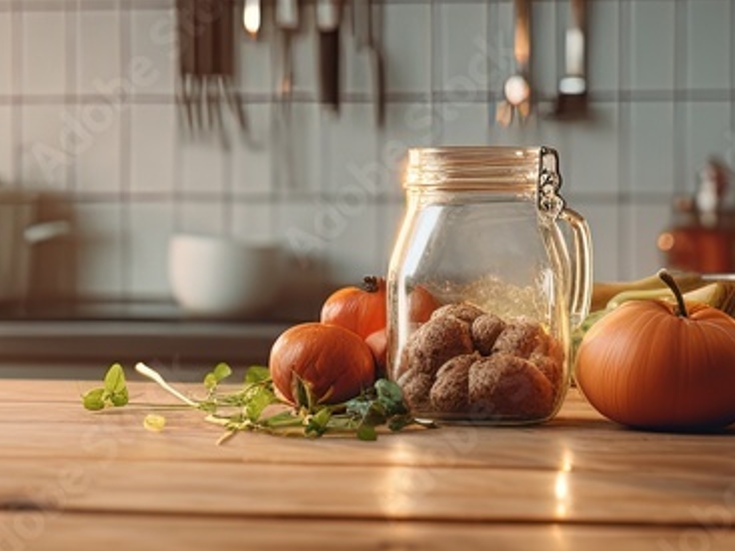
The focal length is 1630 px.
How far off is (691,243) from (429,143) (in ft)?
1.52

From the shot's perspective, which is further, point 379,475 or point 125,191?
point 125,191

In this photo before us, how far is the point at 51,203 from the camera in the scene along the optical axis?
2.87 m

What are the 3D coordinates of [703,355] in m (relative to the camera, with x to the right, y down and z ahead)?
(0.19, 0.05, 0.96)

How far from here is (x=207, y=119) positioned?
9.33 feet

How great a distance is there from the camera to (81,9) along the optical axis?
2858 millimetres

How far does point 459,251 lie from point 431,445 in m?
0.16

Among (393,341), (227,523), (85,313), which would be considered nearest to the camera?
(227,523)

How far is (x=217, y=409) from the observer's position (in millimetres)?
1059

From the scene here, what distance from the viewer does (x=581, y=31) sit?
109 inches

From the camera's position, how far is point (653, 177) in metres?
2.80

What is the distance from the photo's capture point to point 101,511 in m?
0.72

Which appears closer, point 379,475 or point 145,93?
point 379,475

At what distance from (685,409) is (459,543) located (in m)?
0.34

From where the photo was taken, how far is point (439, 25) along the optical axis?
282 centimetres

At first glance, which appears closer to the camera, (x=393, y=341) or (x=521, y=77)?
(x=393, y=341)

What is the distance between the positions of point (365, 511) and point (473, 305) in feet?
1.05

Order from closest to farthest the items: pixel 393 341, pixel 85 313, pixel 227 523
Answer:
pixel 227 523
pixel 393 341
pixel 85 313

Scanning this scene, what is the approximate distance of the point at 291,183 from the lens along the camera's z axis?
2842mm

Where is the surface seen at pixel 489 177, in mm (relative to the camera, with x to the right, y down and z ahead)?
(75, -61, 1016)

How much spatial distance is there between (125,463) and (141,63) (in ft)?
6.84

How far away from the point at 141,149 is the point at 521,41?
69 cm

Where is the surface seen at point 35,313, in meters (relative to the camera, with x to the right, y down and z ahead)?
(-0.52, 0.06, 2.52)
